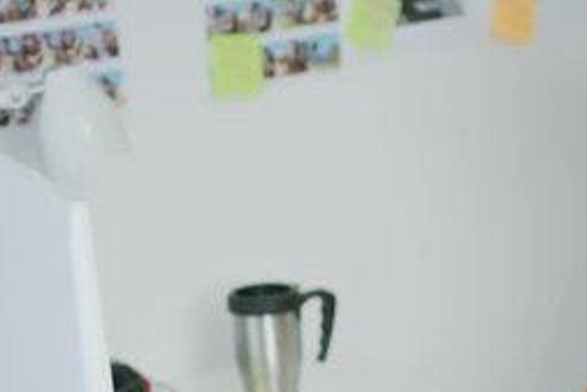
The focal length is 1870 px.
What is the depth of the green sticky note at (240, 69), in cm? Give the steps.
Edges: (236, 33), (236, 97)
Real size ~ 8.1 cm
Size in the image = 97 - 33 = 64 px
Depth = focal length * real size / size in the image = 1870 * 8.1 / 64 = 236.7 cm
